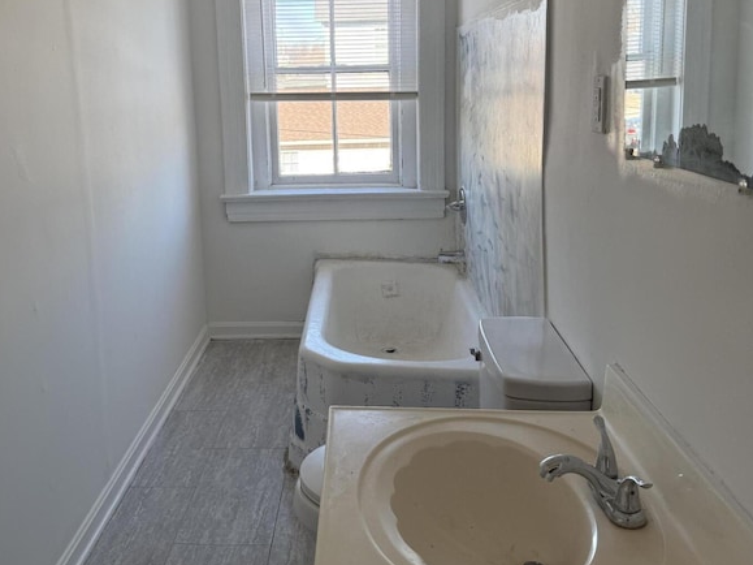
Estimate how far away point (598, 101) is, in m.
1.43
